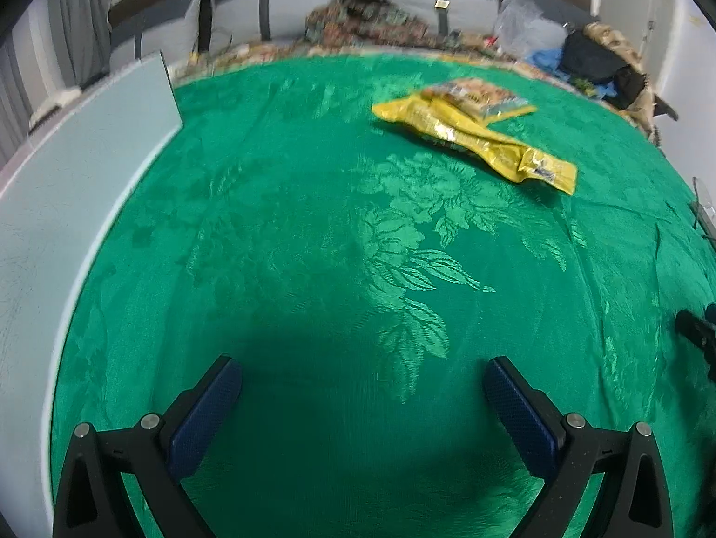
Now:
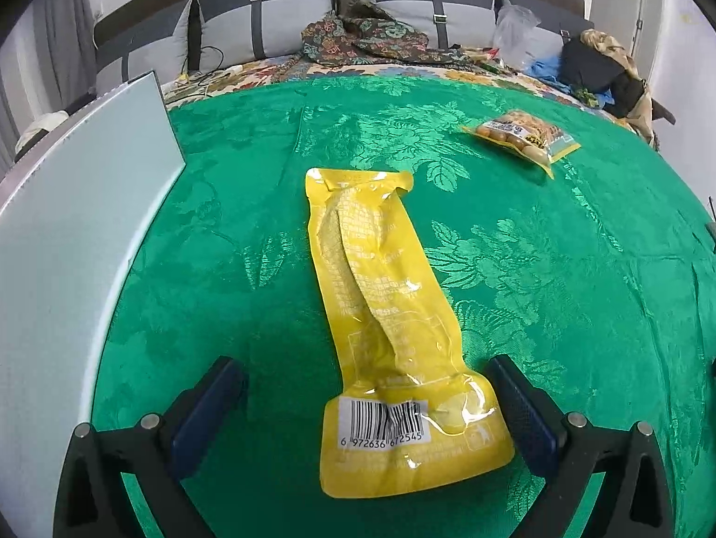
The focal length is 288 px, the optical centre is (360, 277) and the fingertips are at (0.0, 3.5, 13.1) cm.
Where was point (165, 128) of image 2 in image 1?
[168, 98]
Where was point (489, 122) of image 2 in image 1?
[435, 85]
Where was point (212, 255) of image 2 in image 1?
[190, 181]
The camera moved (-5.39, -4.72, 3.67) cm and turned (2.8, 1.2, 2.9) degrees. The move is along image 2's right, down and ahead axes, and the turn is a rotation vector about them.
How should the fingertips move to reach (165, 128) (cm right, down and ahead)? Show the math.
Match in image 1: (168, 98)
Lens distortion: too large to triangulate
Depth: about 17.6 cm
Right of the camera: about -16.4 cm
Down from the camera: about -12.5 cm
From the fingertips = (right, down, depth) - fingertips = (-16.4, -12.5, 17.6) - (0.0, 3.5, 13.1) = (-16.4, -16.0, 4.5) cm
Would closing now pinch that exact spot? no
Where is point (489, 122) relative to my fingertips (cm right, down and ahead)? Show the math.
Match in image 1: (435, 85)
Lens distortion: too large to triangulate
Depth: about 21.7 cm
Right of the camera: about 11.7 cm
Down from the camera: about -14.1 cm
From the fingertips = (right, down, depth) - fingertips = (11.7, -14.1, 21.7) - (0.0, 3.5, 13.1) = (11.7, -17.6, 8.6) cm
Would closing now pinch that exact spot? no
